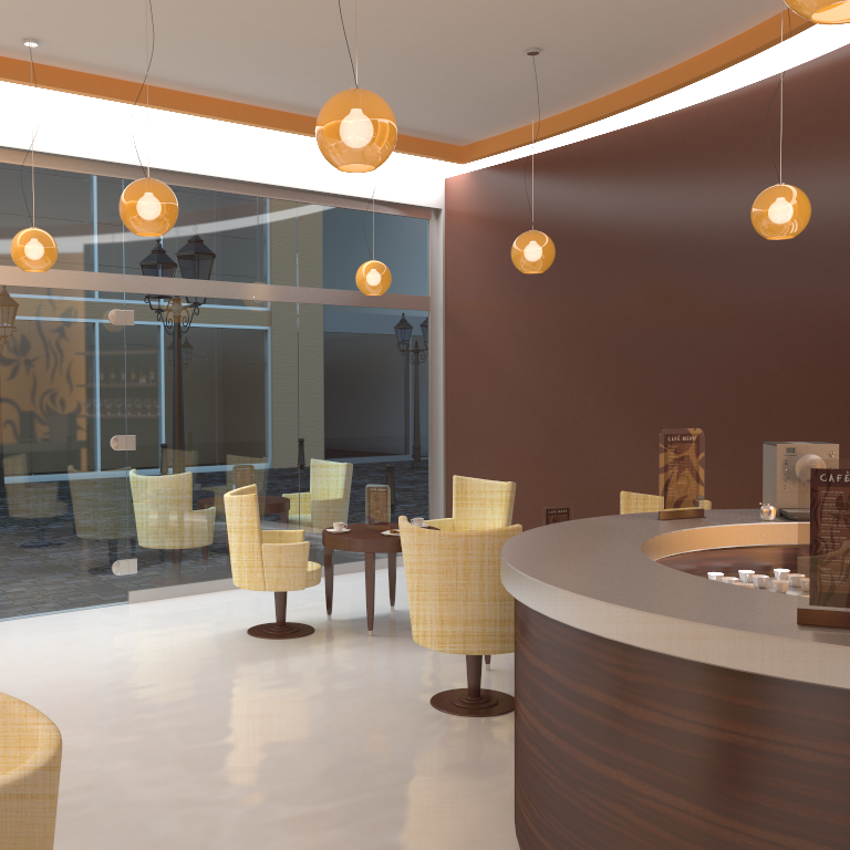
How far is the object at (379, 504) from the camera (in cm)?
722.3
